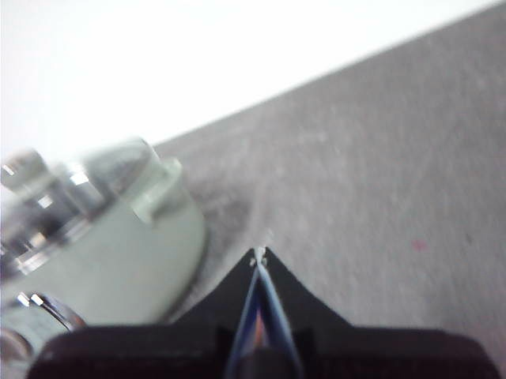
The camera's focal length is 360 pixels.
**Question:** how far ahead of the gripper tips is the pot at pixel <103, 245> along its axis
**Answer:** Around 152 millimeters forward.

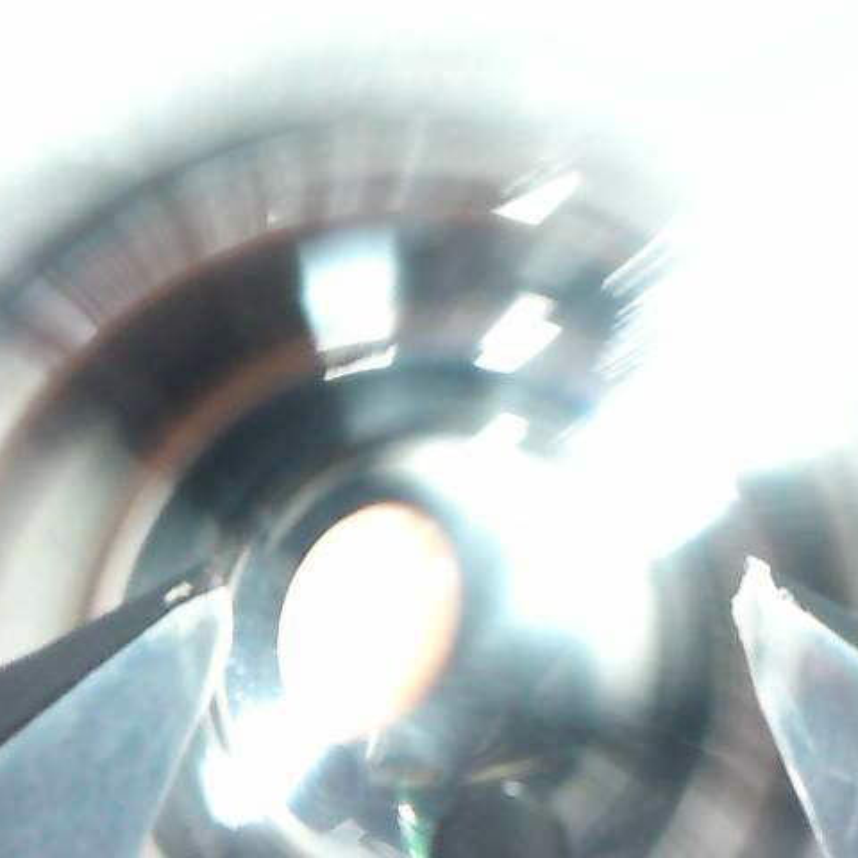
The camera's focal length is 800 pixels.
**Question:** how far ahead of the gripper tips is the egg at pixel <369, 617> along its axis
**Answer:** Around 106 millimeters forward.

